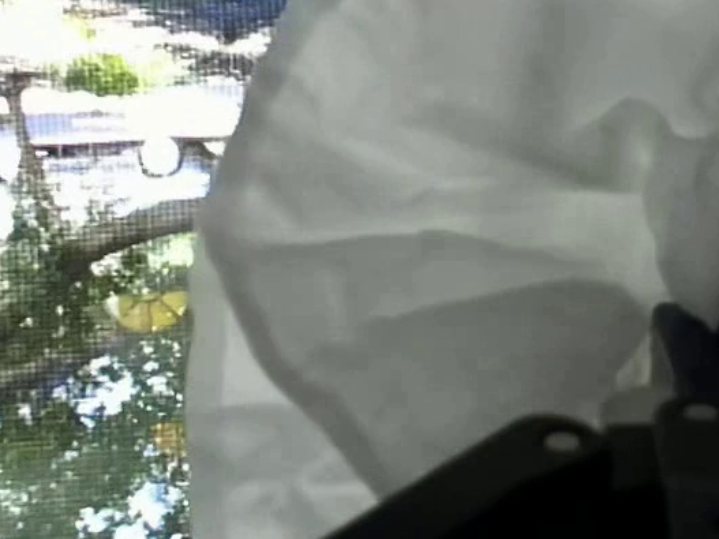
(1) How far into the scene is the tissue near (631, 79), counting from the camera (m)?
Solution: The camera is 0.156 metres from the tissue near (631, 79).
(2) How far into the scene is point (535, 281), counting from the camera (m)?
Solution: The camera is 0.164 metres from point (535, 281).
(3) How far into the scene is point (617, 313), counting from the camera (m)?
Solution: The camera is 0.162 metres from point (617, 313).
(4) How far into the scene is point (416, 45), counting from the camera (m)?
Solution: The camera is 0.167 metres from point (416, 45).
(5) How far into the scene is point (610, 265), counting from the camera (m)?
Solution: The camera is 0.162 metres from point (610, 265).
